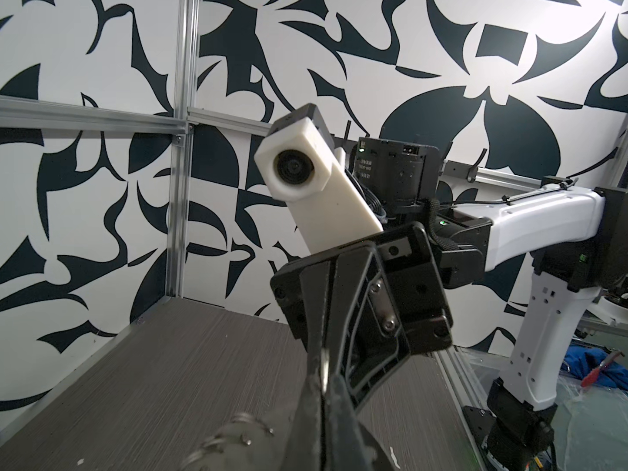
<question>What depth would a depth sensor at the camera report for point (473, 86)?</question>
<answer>64.2 centimeters</answer>
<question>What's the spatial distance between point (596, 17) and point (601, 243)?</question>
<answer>56.0 centimeters</answer>
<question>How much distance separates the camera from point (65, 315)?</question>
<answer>51.8 centimeters</answer>
